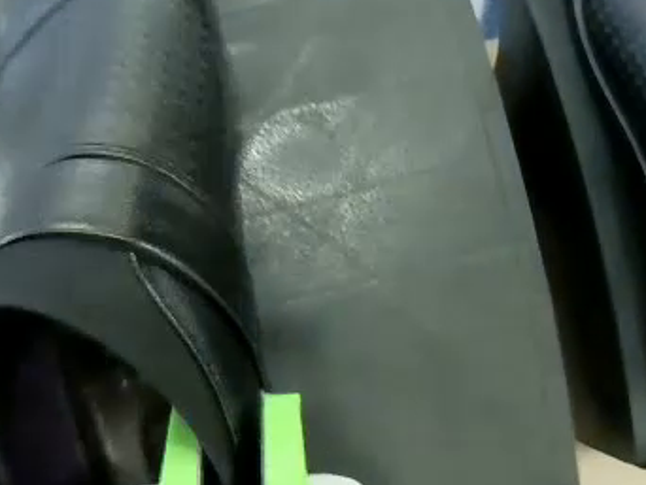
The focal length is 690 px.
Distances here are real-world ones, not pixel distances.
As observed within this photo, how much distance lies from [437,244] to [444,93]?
2.19 inches

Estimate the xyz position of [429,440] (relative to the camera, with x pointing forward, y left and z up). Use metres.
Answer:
(0.246, -0.041, -0.073)

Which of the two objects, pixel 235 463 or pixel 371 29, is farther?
pixel 371 29

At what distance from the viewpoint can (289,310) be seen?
0.787 feet

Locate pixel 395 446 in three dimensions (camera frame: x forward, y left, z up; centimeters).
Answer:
(24.4, -2.8, -7.4)

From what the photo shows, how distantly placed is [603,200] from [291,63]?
0.13m

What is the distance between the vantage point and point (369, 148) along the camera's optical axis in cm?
24.4

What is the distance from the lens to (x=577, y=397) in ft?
1.05

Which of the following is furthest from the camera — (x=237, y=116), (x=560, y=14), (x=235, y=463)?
(x=560, y=14)

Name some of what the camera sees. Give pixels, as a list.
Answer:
- black shoe (102, 167)

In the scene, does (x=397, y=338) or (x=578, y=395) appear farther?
(x=578, y=395)

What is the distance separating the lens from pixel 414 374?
0.24 meters

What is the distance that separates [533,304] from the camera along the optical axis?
0.826ft

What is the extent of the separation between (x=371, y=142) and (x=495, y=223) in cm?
5.5

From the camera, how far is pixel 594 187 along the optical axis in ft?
0.85

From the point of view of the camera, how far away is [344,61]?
0.24m

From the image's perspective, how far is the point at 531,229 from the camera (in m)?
0.25

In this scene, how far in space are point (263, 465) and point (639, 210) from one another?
19.8cm
